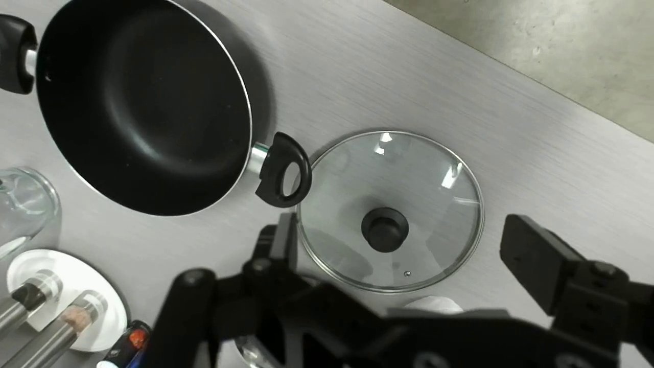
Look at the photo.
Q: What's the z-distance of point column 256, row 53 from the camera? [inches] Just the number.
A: 17.9
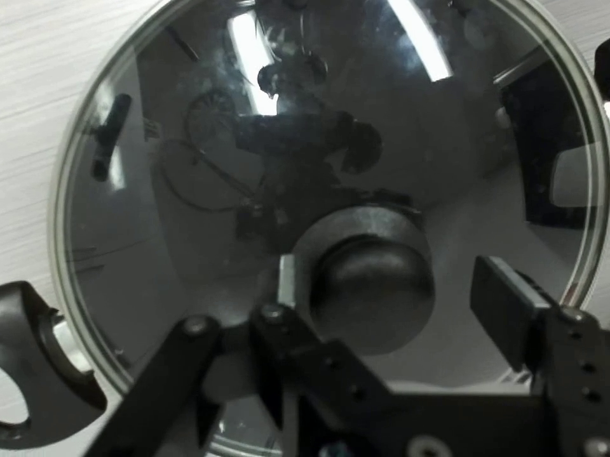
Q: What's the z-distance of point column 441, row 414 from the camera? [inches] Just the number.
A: 3.5
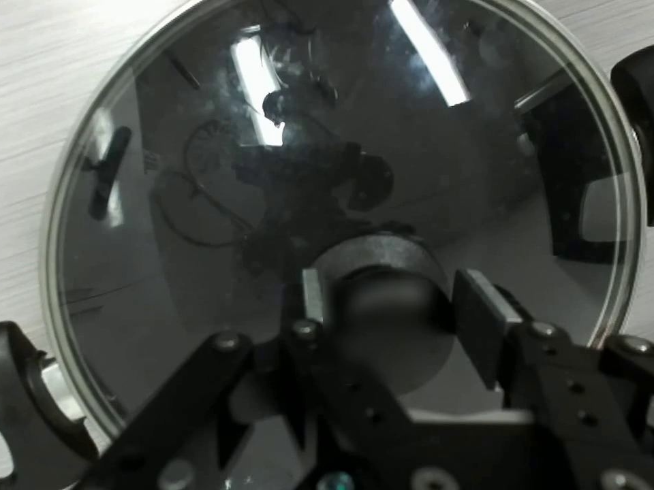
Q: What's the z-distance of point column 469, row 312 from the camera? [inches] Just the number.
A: 6.2
